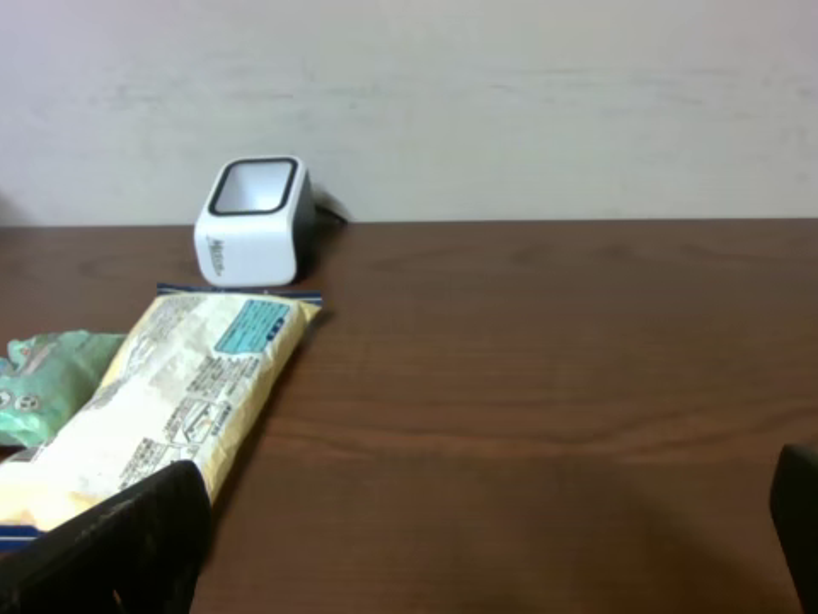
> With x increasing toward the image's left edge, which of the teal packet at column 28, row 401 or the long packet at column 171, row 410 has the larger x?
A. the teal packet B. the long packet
A.
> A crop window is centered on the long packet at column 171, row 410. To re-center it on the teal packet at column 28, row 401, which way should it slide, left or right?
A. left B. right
A.
